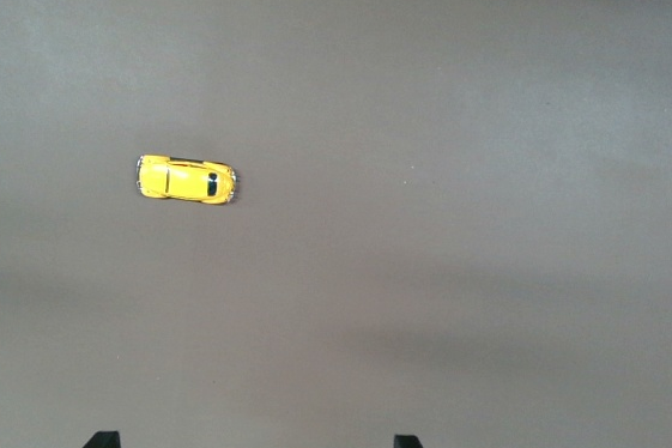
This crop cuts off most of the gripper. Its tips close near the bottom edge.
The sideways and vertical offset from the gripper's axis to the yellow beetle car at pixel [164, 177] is 13 centimeters to the left and 13 centimeters up.
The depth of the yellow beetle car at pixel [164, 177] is 51 centimeters.
